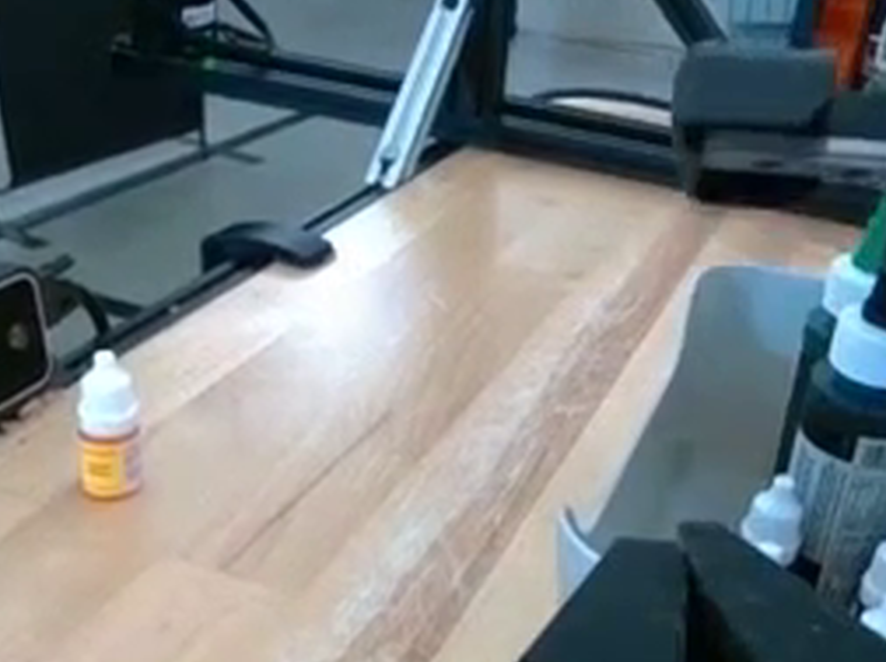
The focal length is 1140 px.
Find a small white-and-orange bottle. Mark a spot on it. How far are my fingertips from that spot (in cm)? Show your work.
Where the fingertips would meet: pixel (676, 565), depth ≈ 10.9 cm
Small white-and-orange bottle: pixel (106, 387), depth ≈ 35.2 cm
Forward = object depth − fingertip depth = 35.2 − 10.9 = 24.3 cm
Right of the fingertips ≈ -15.4 cm
Down from the fingertips ≈ -1.4 cm
Total distance = √(forward² + right² + down²) = √(24.3² + (-15.4)² + (-1.4)²) = 28.8 cm
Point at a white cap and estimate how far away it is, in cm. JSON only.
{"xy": [775, 516], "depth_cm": 32.3}
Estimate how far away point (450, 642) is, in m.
0.322
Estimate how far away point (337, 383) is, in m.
0.451
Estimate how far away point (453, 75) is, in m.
0.727
